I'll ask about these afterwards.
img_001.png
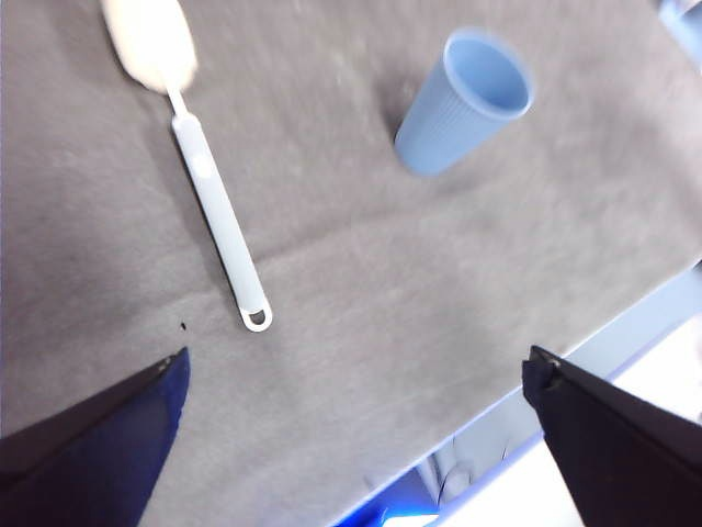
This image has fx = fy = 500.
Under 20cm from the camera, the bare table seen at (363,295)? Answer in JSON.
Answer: {"answer": false}
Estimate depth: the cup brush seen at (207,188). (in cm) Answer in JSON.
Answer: {"answer_cm": 35}
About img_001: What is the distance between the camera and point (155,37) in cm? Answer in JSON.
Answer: {"answer_cm": 36}
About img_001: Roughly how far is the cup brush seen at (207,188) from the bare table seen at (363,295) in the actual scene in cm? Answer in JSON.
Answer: {"answer_cm": 14}
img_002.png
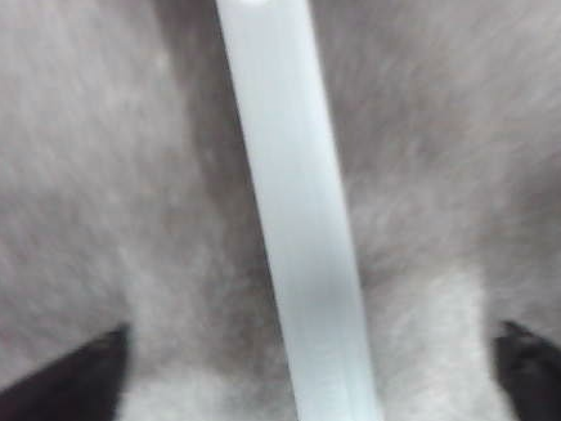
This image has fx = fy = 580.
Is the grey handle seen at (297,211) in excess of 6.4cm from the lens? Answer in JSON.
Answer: {"answer": true}
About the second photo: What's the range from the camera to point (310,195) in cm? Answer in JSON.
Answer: {"answer_cm": 13}
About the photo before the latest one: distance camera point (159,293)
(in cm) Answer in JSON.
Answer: {"answer_cm": 33}
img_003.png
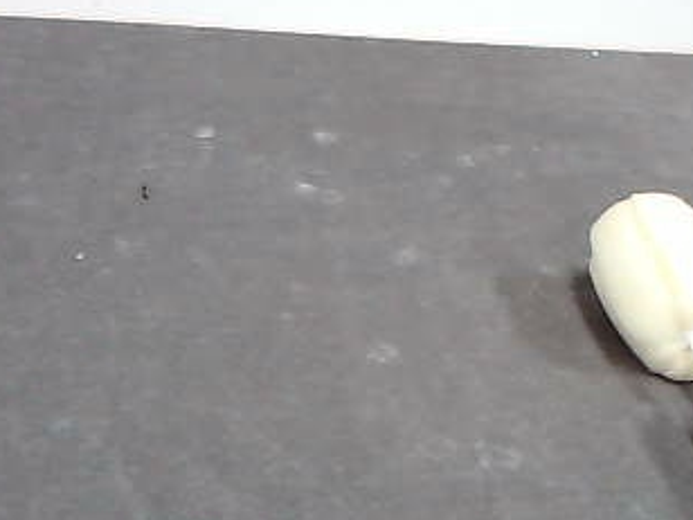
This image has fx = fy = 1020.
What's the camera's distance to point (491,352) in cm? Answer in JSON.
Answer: {"answer_cm": 40}
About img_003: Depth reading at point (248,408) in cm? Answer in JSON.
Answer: {"answer_cm": 36}
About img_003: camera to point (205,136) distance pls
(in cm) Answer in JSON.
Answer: {"answer_cm": 58}
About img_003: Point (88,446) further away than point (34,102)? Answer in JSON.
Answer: {"answer": false}
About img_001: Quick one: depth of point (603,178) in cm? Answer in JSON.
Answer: {"answer_cm": 58}
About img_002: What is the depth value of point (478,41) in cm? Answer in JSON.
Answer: {"answer_cm": 14}
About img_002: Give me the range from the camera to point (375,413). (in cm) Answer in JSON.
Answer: {"answer_cm": 13}
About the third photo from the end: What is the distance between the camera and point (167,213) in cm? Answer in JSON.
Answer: {"answer_cm": 35}
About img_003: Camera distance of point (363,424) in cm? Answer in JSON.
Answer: {"answer_cm": 35}
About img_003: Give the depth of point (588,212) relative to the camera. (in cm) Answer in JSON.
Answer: {"answer_cm": 53}
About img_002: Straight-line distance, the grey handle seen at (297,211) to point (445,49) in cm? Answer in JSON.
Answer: {"answer_cm": 6}
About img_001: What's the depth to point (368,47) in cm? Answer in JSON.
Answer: {"answer_cm": 51}
